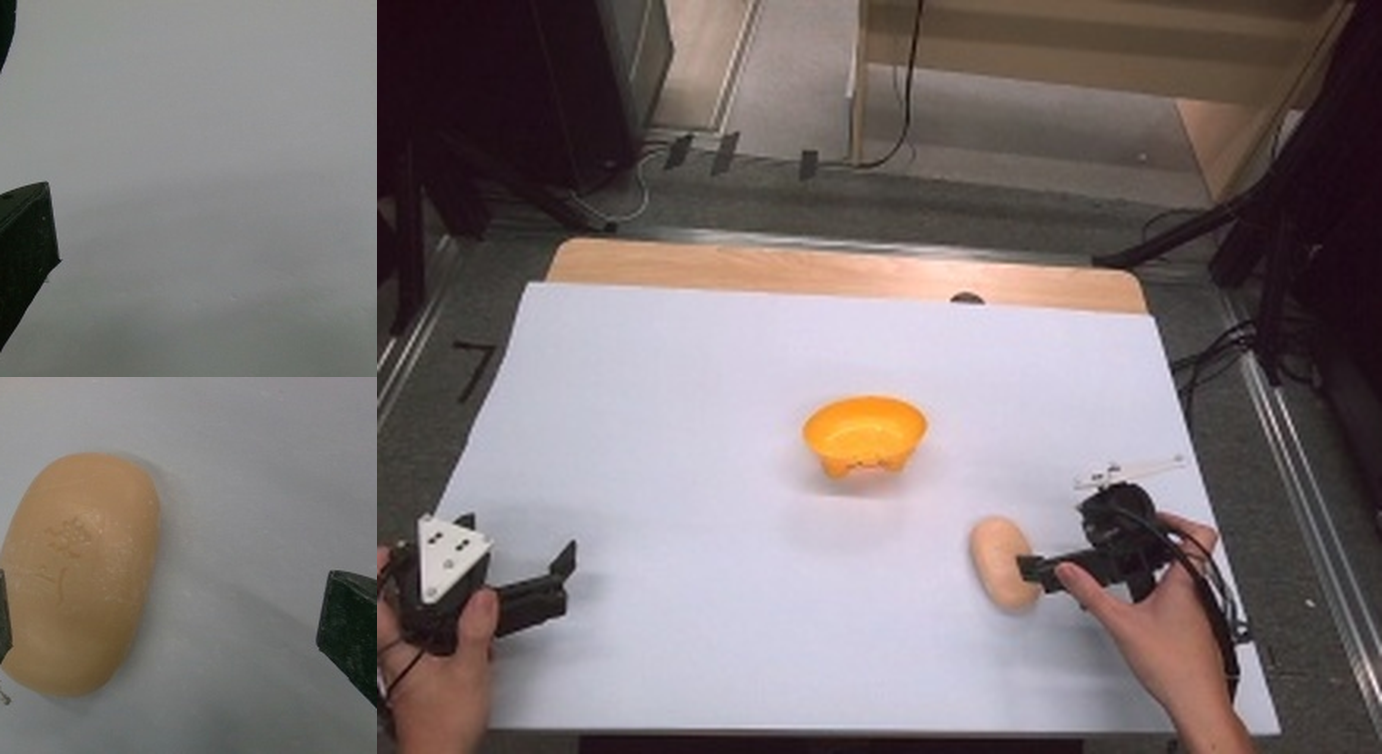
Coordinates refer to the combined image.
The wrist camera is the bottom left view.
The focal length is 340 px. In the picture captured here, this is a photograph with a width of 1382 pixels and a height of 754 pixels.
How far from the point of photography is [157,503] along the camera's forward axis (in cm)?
12.6

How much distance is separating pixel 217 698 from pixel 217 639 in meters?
0.02

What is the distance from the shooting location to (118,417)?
5.83 inches

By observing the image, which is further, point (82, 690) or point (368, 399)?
point (368, 399)

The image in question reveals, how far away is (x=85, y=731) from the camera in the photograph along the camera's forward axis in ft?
0.41

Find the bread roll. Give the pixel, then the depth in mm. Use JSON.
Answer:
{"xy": [79, 569], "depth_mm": 108}

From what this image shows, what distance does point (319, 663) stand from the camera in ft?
0.41

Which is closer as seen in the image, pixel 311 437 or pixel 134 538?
pixel 134 538

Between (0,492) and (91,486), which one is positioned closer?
(91,486)

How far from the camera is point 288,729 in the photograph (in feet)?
0.40

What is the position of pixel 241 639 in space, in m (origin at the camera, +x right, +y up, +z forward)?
(0.019, -0.027, 0.129)

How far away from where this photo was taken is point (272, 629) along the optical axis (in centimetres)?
12.9

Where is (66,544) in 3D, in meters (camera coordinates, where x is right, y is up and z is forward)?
(-0.040, 0.007, 0.109)

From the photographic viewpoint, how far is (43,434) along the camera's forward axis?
0.489 feet

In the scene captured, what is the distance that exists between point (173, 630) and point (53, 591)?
0.05 meters

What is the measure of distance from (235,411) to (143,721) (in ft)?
0.42

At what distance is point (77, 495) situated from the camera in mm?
114

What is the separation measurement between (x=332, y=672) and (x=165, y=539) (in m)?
0.08
